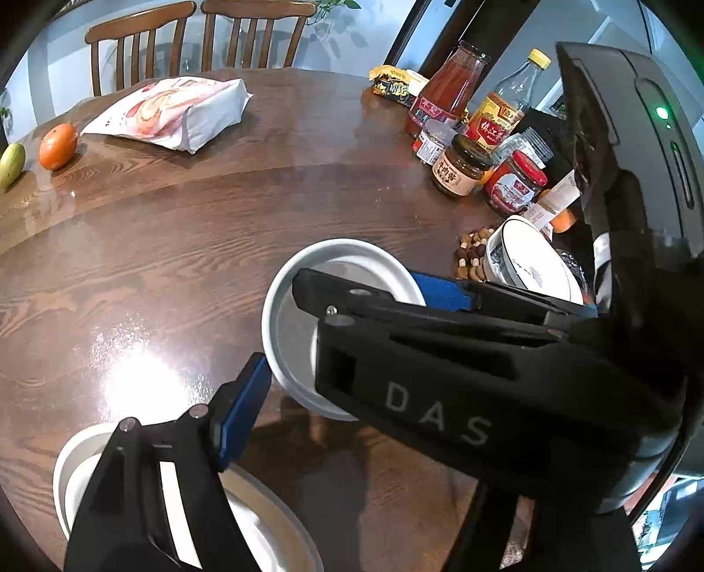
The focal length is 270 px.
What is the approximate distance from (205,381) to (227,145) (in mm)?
231

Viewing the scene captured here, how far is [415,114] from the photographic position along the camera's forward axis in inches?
13.02

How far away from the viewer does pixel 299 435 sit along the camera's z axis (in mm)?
144

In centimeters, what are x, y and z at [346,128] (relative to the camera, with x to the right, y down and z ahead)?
(-1.0, -21.1, 31.5)

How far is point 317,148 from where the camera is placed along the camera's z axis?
0.274 meters

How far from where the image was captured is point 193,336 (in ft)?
0.487

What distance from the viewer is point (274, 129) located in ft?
0.882

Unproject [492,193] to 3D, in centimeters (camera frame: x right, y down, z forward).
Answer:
(19.6, -13.3, 33.0)

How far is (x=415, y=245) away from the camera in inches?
9.89

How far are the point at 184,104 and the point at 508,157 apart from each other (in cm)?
39.2

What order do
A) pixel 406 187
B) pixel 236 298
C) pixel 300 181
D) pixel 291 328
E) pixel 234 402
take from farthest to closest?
1. pixel 406 187
2. pixel 300 181
3. pixel 236 298
4. pixel 291 328
5. pixel 234 402

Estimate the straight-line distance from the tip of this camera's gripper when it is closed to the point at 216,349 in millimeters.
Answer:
88

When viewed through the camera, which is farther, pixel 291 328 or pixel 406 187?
pixel 406 187

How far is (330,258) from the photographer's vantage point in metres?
0.136

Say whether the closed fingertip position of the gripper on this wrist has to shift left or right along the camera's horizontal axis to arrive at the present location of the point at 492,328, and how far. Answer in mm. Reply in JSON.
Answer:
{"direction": "right", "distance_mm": 36}

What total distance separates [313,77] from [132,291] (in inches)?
18.30

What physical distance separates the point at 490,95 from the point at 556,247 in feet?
0.929

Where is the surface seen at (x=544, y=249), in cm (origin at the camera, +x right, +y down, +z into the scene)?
(21.7, -4.3, 24.9)

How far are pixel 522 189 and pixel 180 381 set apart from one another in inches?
16.26

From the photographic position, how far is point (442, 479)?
0.507 feet

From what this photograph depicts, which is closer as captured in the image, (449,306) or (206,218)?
(449,306)

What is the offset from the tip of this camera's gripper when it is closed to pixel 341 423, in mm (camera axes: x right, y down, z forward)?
(-8, 52, 25)

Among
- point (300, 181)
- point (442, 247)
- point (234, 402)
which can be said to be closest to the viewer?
point (234, 402)

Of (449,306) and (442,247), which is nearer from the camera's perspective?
(449,306)

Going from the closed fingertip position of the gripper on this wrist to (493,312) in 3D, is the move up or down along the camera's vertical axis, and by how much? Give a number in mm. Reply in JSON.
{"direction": "up", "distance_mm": 23}

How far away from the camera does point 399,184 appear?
0.290 metres

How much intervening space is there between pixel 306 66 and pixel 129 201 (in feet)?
4.151
